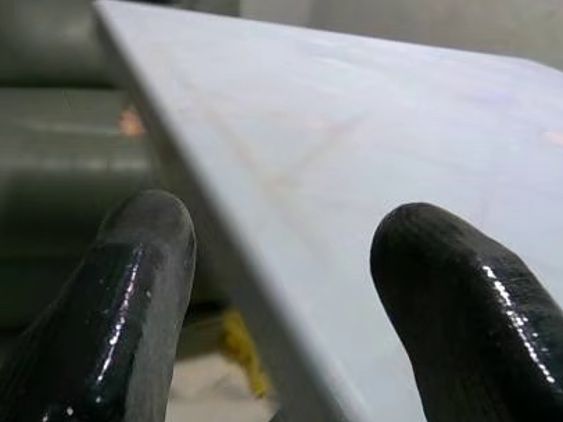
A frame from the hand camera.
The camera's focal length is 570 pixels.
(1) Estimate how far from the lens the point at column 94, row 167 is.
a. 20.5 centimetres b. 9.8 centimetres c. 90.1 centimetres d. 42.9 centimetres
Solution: c
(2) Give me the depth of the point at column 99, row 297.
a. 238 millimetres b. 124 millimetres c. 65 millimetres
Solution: c
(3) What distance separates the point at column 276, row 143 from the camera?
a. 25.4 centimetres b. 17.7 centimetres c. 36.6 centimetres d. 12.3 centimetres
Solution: c
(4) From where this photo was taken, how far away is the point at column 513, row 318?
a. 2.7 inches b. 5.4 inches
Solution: a
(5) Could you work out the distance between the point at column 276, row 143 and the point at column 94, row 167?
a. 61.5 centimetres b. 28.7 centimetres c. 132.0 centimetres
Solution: a
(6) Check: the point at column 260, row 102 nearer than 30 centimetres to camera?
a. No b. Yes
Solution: a
